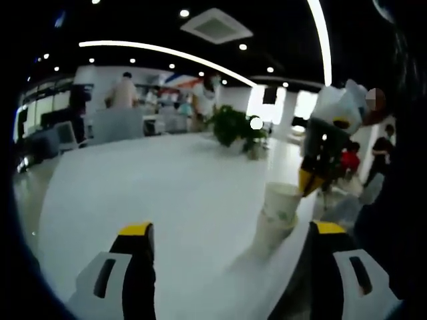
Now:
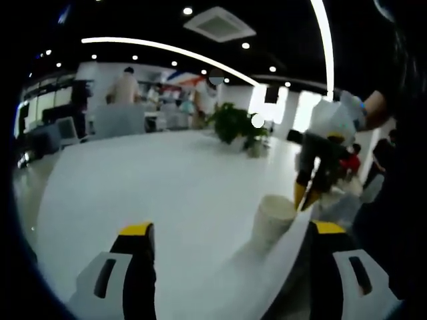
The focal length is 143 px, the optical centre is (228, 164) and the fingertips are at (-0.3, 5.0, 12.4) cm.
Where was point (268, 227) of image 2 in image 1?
[270, 232]
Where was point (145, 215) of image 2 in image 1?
[145, 216]
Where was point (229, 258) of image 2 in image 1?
[230, 262]
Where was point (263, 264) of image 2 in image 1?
[265, 268]
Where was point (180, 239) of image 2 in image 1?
[181, 243]
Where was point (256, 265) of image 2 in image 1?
[258, 268]
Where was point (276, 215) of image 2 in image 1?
[278, 218]
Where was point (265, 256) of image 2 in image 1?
[267, 260]
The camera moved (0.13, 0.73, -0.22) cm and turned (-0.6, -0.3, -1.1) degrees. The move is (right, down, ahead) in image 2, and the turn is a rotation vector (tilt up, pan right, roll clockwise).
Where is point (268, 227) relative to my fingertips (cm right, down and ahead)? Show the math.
Same point in image 1: (270, 232)
Lens distortion: too large to triangulate
Depth by eye ≈ 21.8 cm
Right of the camera ≈ 6.9 cm
Down from the camera ≈ 10.7 cm
Offset = (right, down, depth) - fingertips = (6.9, 10.7, 21.8) - (-0.3, 5.0, 12.4) = (7.2, 5.7, 9.4) cm
Between the fingers? no
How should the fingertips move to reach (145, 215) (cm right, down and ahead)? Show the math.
Same point in image 1: (145, 216)
Lens distortion: too large to triangulate
Depth by eye ≈ 28.7 cm
Right of the camera ≈ -20.0 cm
Down from the camera ≈ 12.5 cm
Offset = (right, down, depth) - fingertips = (-20.0, 12.5, 28.7) - (-0.3, 5.0, 12.4) = (-19.7, 7.5, 16.3) cm
Between the fingers? no
